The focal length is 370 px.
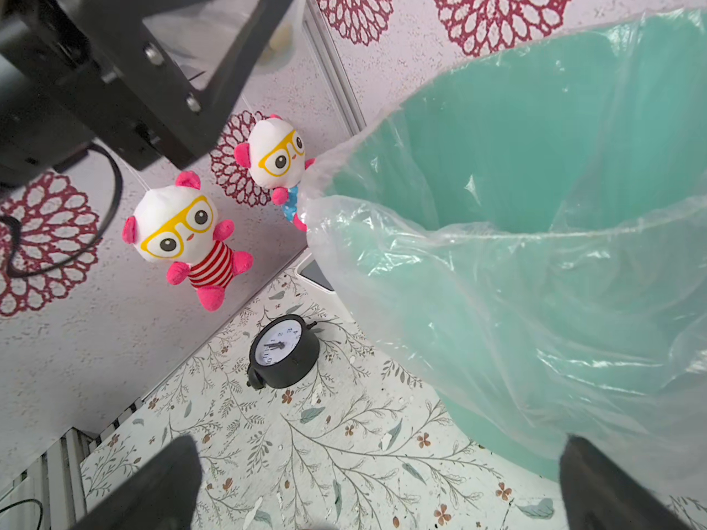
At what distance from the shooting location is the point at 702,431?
14.4cm

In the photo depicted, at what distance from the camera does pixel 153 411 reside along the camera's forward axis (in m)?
0.592

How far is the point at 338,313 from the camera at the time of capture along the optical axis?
54.2cm

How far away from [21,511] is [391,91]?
0.849 meters

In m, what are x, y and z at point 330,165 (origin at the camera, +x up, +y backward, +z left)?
(0.061, -0.241, 0.014)

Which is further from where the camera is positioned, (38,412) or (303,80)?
(303,80)

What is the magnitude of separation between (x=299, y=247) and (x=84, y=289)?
14.75 inches

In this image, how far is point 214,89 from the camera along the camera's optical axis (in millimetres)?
153

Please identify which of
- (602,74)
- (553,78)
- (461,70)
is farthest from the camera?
(461,70)

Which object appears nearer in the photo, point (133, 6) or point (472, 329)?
point (133, 6)

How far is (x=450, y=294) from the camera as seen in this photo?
6.04 inches

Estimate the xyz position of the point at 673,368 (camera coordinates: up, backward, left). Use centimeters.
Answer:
(-3.6, -12.9, -11.9)

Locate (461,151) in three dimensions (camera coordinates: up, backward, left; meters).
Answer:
(0.096, -0.325, -0.098)

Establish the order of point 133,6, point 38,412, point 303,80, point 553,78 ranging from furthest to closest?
point 303,80
point 38,412
point 553,78
point 133,6

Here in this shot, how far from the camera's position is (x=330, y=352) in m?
0.513

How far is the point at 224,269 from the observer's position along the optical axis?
2.111 ft

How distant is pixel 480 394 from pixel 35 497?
68.2 centimetres

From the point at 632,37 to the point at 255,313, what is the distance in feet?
1.968

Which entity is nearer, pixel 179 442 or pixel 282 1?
pixel 179 442

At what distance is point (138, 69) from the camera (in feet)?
0.434

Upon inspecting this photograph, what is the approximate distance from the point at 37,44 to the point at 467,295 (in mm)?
170

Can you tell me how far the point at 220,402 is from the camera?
0.542 m

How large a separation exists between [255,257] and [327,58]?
0.412 metres
